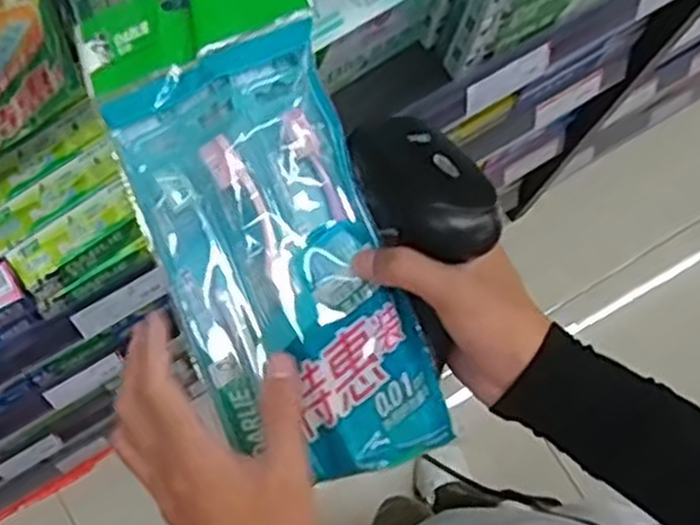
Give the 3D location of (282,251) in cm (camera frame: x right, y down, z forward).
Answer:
(-3.7, -0.5, 43.0)

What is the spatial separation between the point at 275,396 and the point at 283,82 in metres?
0.170

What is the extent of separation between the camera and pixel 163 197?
44.7cm

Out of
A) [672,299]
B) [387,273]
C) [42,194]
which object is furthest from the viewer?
[672,299]

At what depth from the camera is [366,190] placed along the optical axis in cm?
43.7

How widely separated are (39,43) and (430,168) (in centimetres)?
25.5

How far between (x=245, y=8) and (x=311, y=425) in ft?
0.749

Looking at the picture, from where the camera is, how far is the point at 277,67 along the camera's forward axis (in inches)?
17.64

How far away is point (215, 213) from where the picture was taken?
45.1 cm

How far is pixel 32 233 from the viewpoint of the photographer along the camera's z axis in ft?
2.051

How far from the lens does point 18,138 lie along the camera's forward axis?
0.563m

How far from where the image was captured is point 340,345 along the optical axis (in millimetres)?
430

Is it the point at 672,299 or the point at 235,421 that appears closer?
the point at 235,421

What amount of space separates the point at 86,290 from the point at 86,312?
3.1cm

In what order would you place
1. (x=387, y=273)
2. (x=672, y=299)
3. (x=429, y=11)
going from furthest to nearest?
(x=672, y=299) → (x=429, y=11) → (x=387, y=273)

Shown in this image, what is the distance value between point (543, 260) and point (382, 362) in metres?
1.350

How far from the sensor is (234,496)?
1.247 ft

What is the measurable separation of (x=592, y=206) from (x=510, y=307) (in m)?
1.329

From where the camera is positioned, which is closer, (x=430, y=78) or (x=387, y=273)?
(x=387, y=273)

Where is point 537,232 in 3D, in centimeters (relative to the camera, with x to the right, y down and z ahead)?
(37.1, -5.6, 169.7)

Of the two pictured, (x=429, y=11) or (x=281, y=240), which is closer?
(x=281, y=240)

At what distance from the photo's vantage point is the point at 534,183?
1469mm

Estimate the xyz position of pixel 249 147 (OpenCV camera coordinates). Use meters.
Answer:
(-0.054, -0.060, 0.434)
